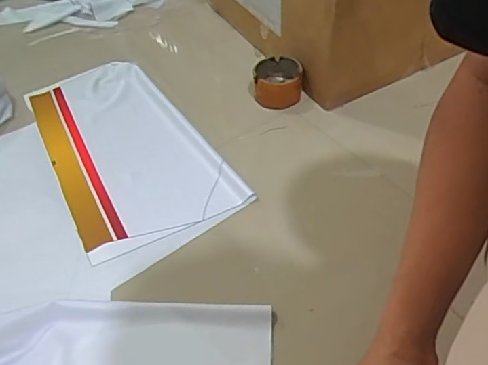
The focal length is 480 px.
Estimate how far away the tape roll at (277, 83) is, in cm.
81.0
